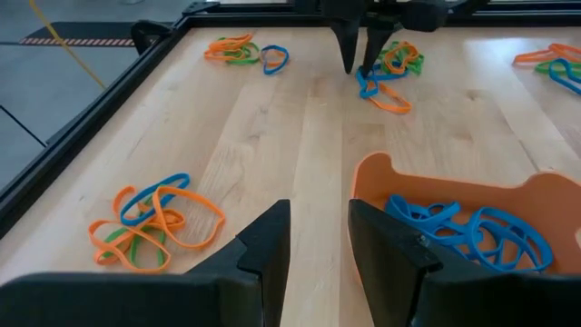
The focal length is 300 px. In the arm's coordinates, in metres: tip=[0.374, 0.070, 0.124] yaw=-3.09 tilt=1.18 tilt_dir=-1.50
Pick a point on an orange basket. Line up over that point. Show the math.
Orange basket: at (543, 200)
Where the gripper would land: below the picture
Offset right in the picture ≈ 0.169 m
Offset up in the picture ≈ 0.072 m
Picture right, in the arm's axes = (cos(yaw), sin(yaw)) = (cos(-3.09), sin(-3.09)) = (-0.999, -0.052)
Picture up, in the arm's axes = (-sin(yaw), cos(yaw)) = (0.052, -0.999)
Move = offset right × picture right + offset up × picture up = 0.169 × (-0.999, -0.052) + 0.072 × (0.052, -0.999) = (-0.165, -0.081) m
Goal = tip + move = (0.374, 0.070) + (-0.165, -0.081) = (0.209, -0.011) m
Length of the move = √((-0.165)² + (-0.081)²) = 0.184 m
Lined up already (within 0.02 m)? 0.184 ≥ 0.02, so no
